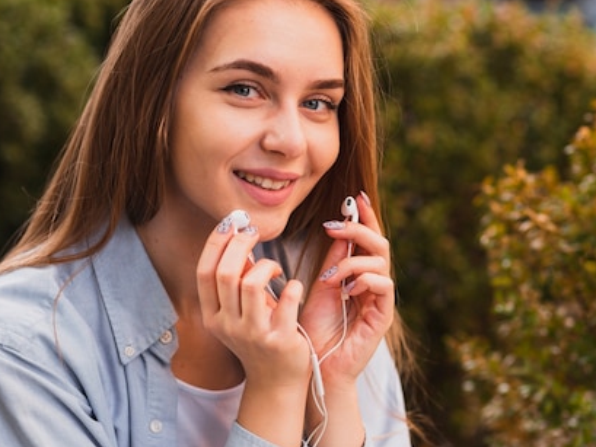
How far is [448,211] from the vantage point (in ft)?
12.6

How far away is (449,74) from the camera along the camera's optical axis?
3932mm

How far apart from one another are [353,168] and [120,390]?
21.9 inches

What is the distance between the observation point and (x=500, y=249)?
263 centimetres

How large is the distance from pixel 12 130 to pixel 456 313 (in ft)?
5.22

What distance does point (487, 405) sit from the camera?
289 cm

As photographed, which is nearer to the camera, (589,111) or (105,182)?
(105,182)

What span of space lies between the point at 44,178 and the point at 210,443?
96.5 inches

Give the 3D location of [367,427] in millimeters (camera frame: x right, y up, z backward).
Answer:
(120, -350, -2025)

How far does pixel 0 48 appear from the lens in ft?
12.6

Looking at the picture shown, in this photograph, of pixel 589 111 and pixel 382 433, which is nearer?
pixel 382 433

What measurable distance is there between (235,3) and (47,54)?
2323 mm

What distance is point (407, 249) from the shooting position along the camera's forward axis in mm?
3831

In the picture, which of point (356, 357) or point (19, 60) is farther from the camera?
point (19, 60)

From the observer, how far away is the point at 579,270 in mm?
2447

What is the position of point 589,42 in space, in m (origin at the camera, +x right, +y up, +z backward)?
(1.05, 0.65, -4.27)

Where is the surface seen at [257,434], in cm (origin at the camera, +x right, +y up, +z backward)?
(-6, -30, -170)

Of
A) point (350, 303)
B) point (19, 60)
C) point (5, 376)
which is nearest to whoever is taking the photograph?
point (5, 376)

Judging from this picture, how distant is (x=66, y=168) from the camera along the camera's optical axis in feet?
6.55

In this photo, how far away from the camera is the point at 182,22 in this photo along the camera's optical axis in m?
1.79

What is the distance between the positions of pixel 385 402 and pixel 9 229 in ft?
7.55

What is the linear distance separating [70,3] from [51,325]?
2.85 m

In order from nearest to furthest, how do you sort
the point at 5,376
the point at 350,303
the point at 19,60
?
the point at 5,376, the point at 350,303, the point at 19,60
